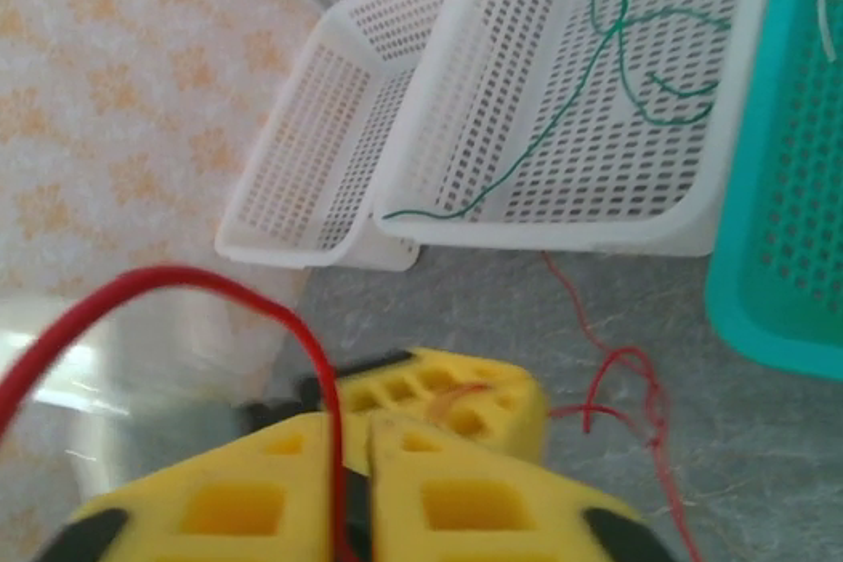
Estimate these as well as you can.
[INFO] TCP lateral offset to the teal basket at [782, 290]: Right: 20 centimetres.
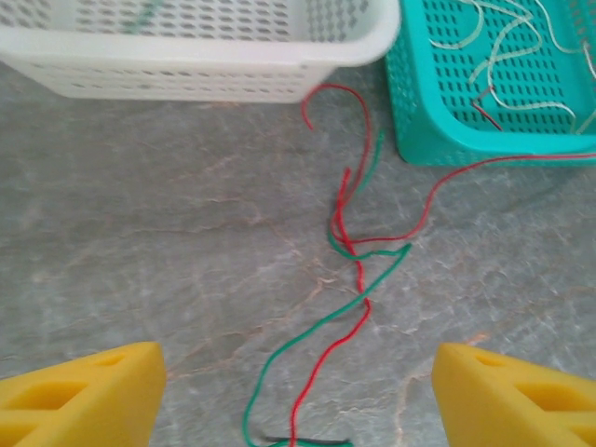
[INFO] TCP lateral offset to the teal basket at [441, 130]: Right: 8 centimetres.
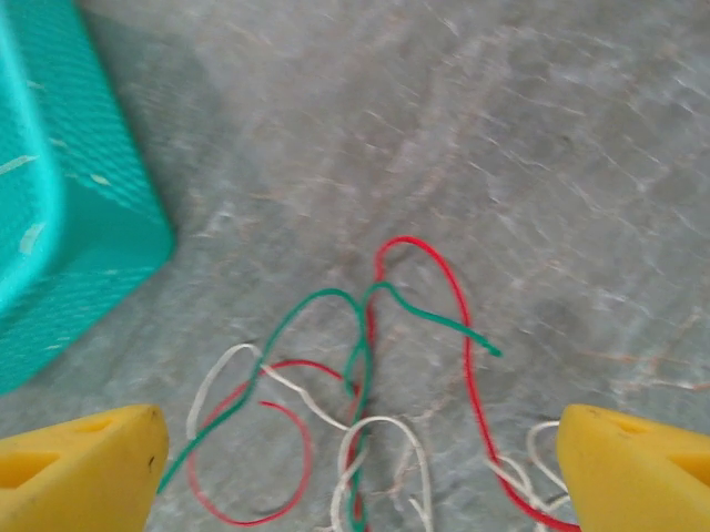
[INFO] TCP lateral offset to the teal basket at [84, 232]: Left: 13 centimetres.
